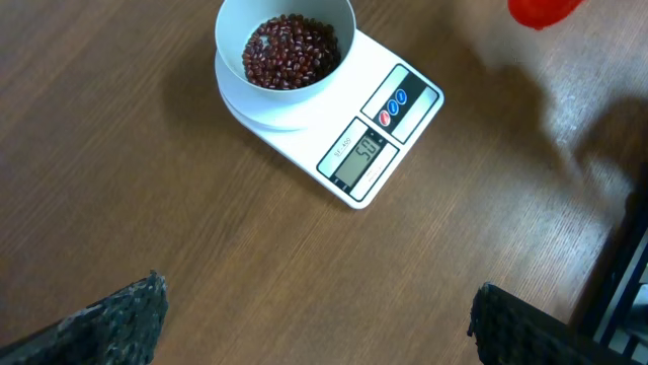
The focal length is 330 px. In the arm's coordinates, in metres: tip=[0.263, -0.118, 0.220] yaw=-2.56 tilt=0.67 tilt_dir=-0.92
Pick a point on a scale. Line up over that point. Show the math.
Scale: at (345, 133)
Going straight down, the gripper lands at: (335, 269)
Gap right in the image: about 0.011 m
Gap up in the image: about 0.131 m
Image right, in the arm's axes = (cos(yaw), sin(yaw)) = (cos(-2.56), sin(-2.56)) = (-0.836, -0.549)
Image up, in the arm's axes = (-sin(yaw), cos(yaw)) = (0.549, -0.836)
Move = gap right * image right + gap up * image up = 0.011 * (-0.836, -0.549) + 0.131 * (0.549, -0.836) = (0.063, -0.116) m
Goal = tip + move = (0.263, -0.118) + (0.063, -0.116) = (0.326, -0.234) m
Length of the move = sqrt(0.063^2 + (-0.116)^2) = 0.132 m
Already lined up (within 0.02 m)? 0.132 >= 0.02, so no
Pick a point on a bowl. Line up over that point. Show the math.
Bowl: at (244, 14)
Going straight down, the gripper lands at: (335, 269)
Gap right in the image: about -0.083 m
Gap up in the image: about 0.232 m
Image right, in the arm's axes = (cos(yaw), sin(yaw)) = (cos(-2.56), sin(-2.56)) = (-0.836, -0.549)
Image up, in the arm's axes = (-sin(yaw), cos(yaw)) = (0.549, -0.836)
Move = gap right * image right + gap up * image up = -0.083 * (-0.836, -0.549) + 0.232 * (0.549, -0.836) = (0.197, -0.148) m
Goal = tip + move = (0.263, -0.118) + (0.197, -0.148) = (0.460, -0.266) m
Length of the move = sqrt(0.197^2 + (-0.148)^2) = 0.246 m
Already lined up (within 0.02 m)? 0.246 >= 0.02, so no
